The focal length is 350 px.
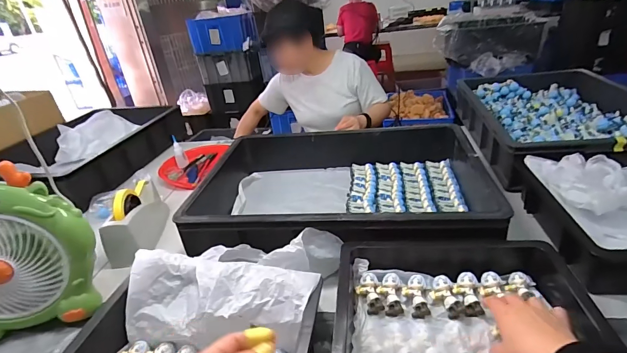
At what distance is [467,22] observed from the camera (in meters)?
2.027

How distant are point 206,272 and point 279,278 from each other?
0.112m

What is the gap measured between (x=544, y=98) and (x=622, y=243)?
0.599 m

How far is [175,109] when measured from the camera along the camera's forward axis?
1.307 meters

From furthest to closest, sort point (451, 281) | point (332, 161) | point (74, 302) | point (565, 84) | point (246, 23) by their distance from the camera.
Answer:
point (246, 23)
point (565, 84)
point (332, 161)
point (74, 302)
point (451, 281)

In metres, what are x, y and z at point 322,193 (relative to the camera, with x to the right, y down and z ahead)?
(0.023, 0.042, 0.841)

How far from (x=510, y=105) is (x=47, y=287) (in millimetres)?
1158

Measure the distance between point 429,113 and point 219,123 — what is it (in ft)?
4.969

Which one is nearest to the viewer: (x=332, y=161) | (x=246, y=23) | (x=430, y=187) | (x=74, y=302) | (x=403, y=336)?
(x=403, y=336)

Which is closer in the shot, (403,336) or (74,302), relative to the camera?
(403,336)

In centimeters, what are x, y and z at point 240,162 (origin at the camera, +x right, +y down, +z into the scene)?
(-19.3, -3.7, 92.0)

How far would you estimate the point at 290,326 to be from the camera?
17.60 inches

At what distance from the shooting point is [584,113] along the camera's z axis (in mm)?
896

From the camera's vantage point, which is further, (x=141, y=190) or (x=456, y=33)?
(x=456, y=33)

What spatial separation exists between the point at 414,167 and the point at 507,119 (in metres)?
0.310

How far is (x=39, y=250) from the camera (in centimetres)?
56.6

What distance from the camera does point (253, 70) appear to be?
236.2 centimetres

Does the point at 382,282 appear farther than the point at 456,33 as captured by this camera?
No

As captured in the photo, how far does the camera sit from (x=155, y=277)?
52.0 cm

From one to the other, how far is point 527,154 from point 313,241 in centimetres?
47.5

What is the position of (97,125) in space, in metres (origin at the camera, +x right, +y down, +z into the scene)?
(-0.799, -0.187, 1.281)

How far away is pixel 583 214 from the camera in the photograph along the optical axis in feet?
2.054

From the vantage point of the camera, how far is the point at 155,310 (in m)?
0.511
